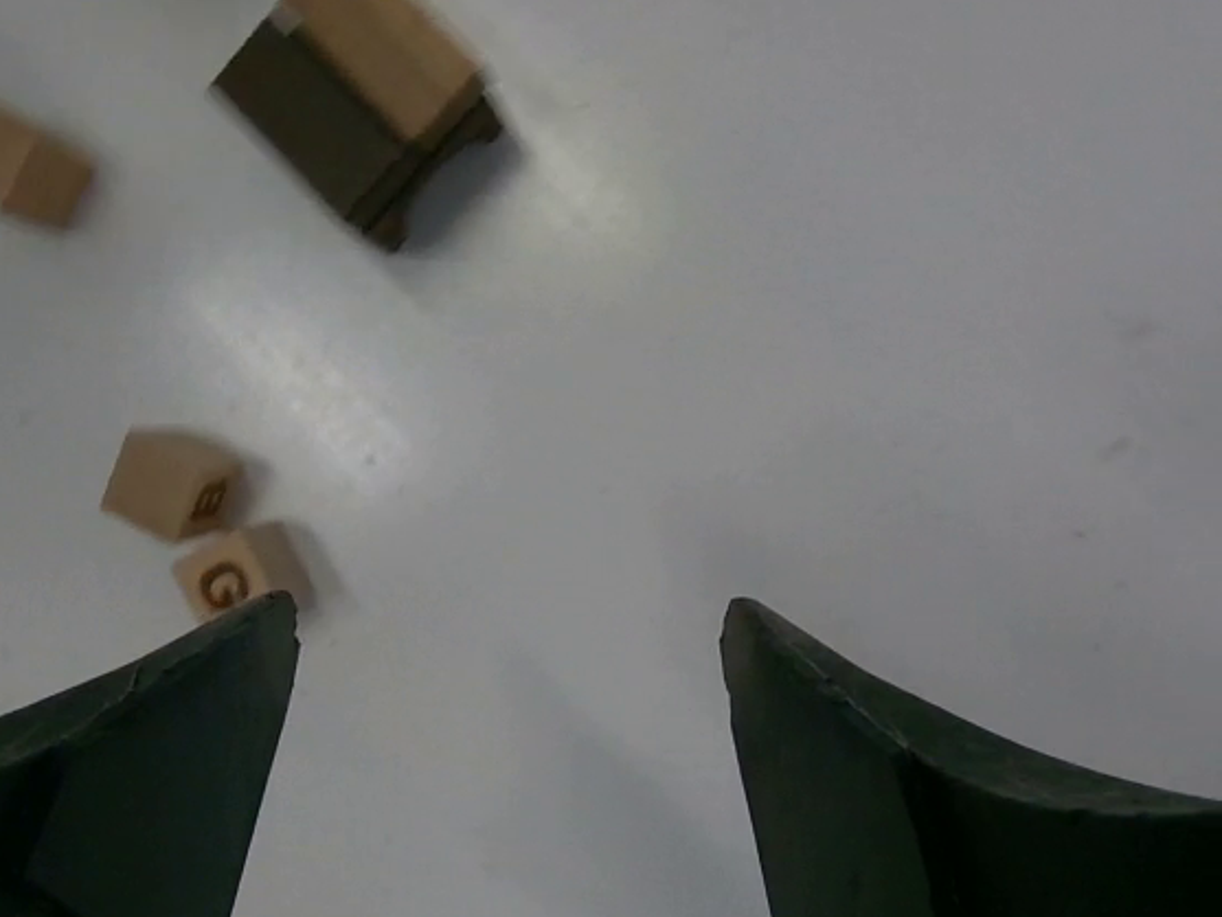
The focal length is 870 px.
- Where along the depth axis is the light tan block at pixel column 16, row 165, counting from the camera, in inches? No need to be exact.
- 11 inches from the camera.
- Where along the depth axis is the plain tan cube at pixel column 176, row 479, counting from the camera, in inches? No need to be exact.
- 11 inches from the camera.
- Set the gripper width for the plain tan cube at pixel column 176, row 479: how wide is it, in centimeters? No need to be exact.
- Approximately 4 centimeters.
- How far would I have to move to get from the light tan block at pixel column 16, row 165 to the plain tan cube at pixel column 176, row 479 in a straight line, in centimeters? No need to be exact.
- It's about 11 centimeters.
